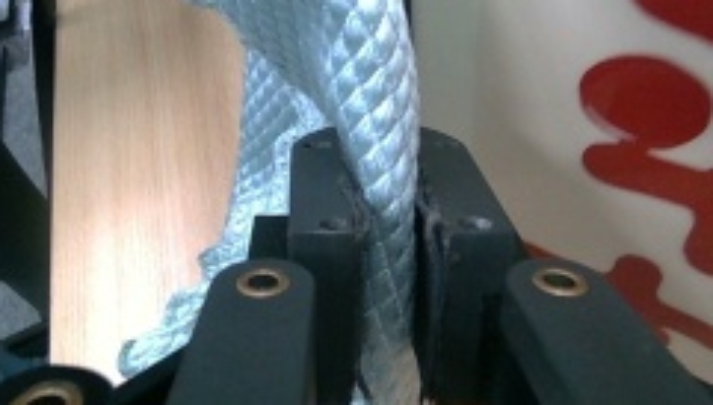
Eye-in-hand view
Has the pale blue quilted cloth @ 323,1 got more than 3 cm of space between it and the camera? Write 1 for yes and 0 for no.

1

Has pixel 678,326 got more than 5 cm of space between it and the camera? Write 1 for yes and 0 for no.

1

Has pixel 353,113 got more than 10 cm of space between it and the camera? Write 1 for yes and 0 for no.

0

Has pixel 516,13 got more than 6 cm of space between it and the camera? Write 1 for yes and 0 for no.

1

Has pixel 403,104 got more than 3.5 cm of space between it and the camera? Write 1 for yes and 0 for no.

1

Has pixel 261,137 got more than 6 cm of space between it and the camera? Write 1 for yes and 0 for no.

1

